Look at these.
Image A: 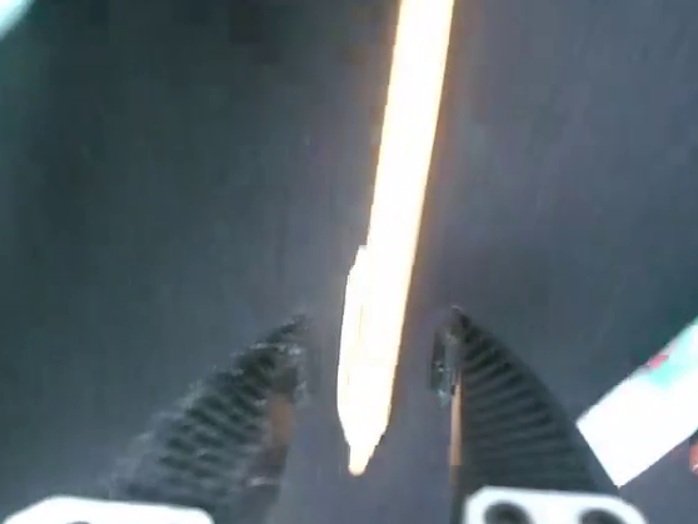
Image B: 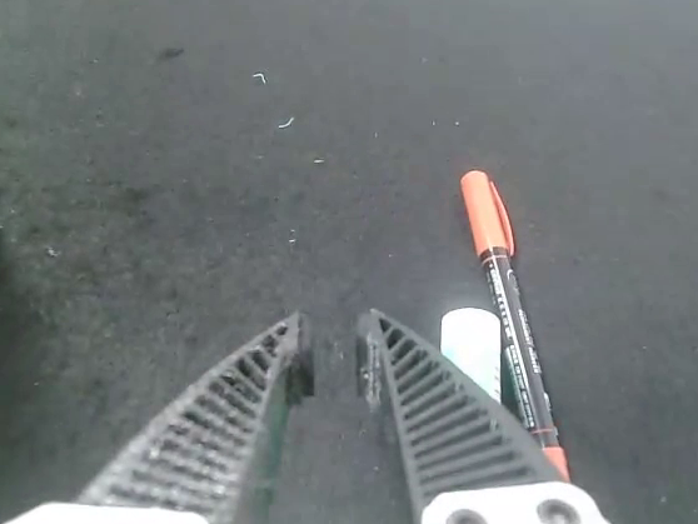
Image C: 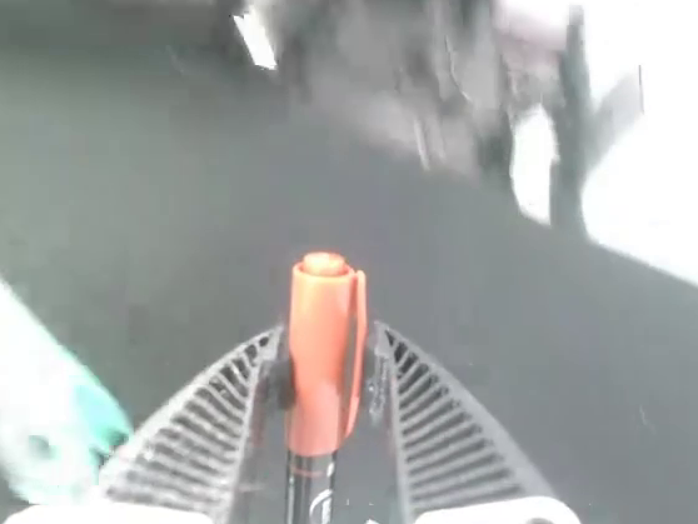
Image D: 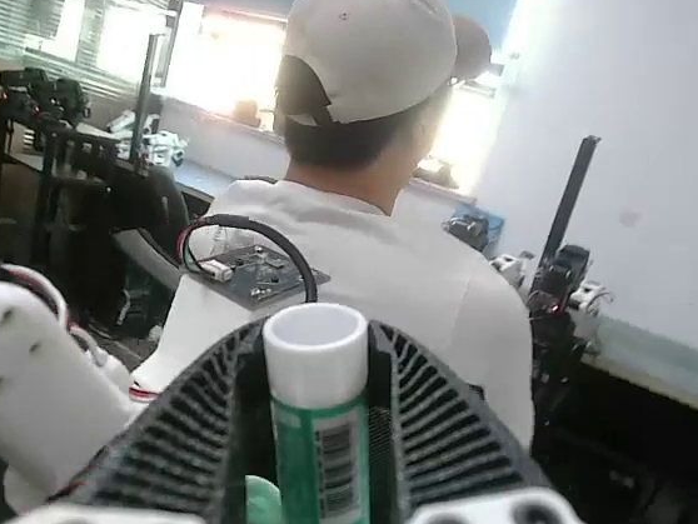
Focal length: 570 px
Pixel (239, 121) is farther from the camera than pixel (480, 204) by 480 mm.
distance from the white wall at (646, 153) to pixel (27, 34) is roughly 2529 mm
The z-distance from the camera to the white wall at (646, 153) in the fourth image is 1695 mm.
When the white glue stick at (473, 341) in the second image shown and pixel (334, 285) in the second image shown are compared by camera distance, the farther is pixel (334, 285) in the second image shown.
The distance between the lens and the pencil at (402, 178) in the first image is 134 mm.
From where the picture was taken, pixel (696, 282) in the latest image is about 1633 mm away.
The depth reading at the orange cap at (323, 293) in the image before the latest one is 125 mm.
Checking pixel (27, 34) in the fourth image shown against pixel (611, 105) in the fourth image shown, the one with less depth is pixel (611, 105) in the fourth image shown.
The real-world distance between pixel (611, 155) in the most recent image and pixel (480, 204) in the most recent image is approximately 432 mm.
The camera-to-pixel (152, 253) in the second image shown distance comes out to 220 mm.
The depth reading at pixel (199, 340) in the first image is 159 mm.
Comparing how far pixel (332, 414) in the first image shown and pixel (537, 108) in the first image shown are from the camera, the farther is pixel (332, 414) in the first image shown.
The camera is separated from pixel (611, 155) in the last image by 1745 mm.
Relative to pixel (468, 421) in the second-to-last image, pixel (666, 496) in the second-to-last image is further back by 301 mm.
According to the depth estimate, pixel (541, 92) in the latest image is 1852 mm from the camera.
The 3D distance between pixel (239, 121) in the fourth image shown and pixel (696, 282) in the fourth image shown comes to 1805 mm.
